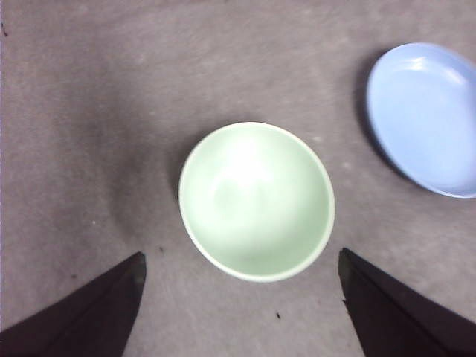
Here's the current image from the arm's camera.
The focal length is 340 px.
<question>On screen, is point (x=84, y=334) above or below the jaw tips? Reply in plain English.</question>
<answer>In the picture, point (x=84, y=334) is below the jaw tips.</answer>
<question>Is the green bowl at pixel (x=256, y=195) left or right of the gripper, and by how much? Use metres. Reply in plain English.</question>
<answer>Compared with the fingertips, the green bowl at pixel (x=256, y=195) sits off to the side by 0.012 m right.</answer>
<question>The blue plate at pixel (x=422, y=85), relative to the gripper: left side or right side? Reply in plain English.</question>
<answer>Relative to my fingers, the blue plate at pixel (x=422, y=85) is on my right.</answer>
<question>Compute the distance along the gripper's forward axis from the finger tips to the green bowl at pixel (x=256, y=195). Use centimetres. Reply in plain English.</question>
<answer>Only counting the approach direction, the green bowl at pixel (x=256, y=195) is forward of the fingertip plane by 20.7 cm.</answer>
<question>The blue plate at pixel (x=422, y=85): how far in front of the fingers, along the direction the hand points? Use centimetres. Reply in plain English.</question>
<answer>The fingertips would come level with the blue plate at pixel (x=422, y=85) after a forward move of 34.7 cm.</answer>
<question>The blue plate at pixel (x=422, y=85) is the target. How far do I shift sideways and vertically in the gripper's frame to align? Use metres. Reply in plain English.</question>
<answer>In the gripper's frame, pointing the fingers straight at the blue plate at pixel (x=422, y=85) calls for a shift of 0.229 m right and 0.031 m up.</answer>
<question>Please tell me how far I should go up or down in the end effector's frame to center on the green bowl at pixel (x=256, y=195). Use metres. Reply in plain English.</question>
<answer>The TCP, moving up or down in the tool frame to center on the green bowl at pixel (x=256, y=195), needs to go 0.063 m down.</answer>
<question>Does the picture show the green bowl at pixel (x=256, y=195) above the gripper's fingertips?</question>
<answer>Yes.</answer>
